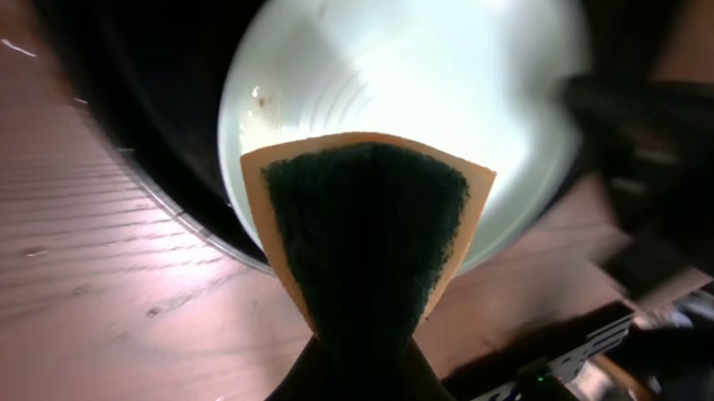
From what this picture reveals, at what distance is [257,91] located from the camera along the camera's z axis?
6.55 inches

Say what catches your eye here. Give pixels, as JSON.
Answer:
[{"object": "sponge", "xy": [363, 233]}]

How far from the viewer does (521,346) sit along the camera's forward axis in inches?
16.13

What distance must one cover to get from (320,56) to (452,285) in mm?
214

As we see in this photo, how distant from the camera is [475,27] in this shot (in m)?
0.191

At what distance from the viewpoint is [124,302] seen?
0.621 ft

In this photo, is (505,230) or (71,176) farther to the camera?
(505,230)

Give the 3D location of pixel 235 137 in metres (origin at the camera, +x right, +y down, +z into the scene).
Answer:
(-0.055, -0.029, 0.168)

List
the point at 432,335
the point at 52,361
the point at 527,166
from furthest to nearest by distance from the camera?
the point at 432,335 > the point at 527,166 > the point at 52,361

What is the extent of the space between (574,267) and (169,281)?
381mm

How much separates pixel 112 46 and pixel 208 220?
0.084 m

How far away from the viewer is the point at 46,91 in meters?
0.141

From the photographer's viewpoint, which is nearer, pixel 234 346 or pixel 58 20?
pixel 58 20

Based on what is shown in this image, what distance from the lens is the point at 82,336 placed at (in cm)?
18.8

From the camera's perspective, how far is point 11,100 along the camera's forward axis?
0.454 ft

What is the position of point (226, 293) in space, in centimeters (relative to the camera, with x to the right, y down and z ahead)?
(-7.6, 5.4, 21.3)

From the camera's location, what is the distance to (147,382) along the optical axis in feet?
0.708

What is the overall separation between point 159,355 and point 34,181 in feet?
0.378
